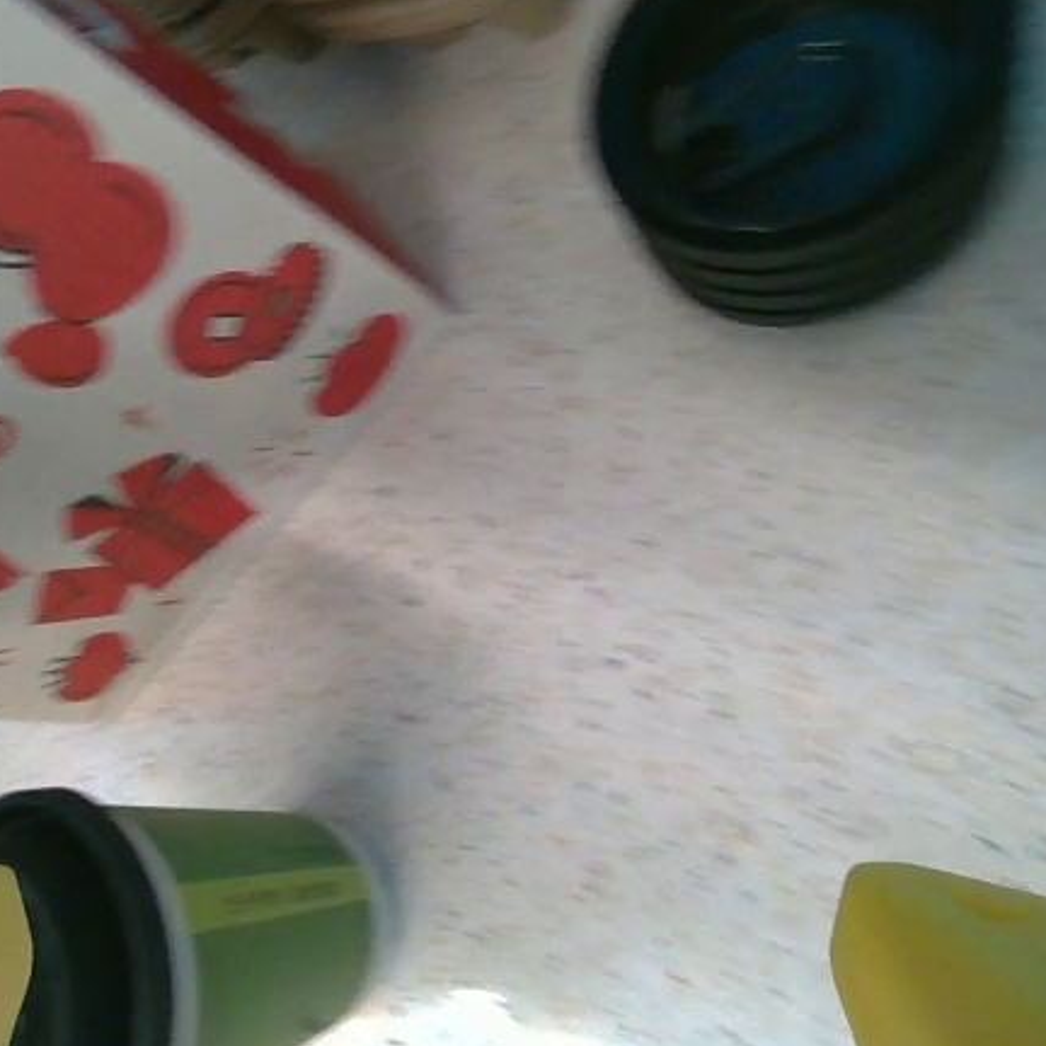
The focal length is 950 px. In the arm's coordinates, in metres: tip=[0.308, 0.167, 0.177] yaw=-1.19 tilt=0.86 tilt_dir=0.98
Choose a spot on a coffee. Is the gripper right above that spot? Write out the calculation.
Coffee: pixel (204, 938)
Going straight down, the gripper lands at: (801, 822)
Gap right in the picture: about -0.111 m
Gap up in the picture: about -0.024 m
Picture right, in the arm's axes = (cos(yaw), sin(yaw)) = (cos(-1.19), sin(-1.19)) = (0.372, -0.928)
Picture up, in the arm's axes = (-sin(yaw), cos(yaw)) = (0.928, 0.372)
Move = gap right * picture right + gap up * picture up = -0.111 * (0.372, -0.928) + (-0.024) * (0.928, 0.372) = (-0.064, 0.094) m
New position = tip + move = (0.308, 0.167) + (-0.064, 0.094) = (0.244, 0.261) m
Length of the move = sqrt((-0.064)^2 + 0.094^2) = 0.114 m
Lined up (within 0.02 m)? 0.114 >= 0.02, so no
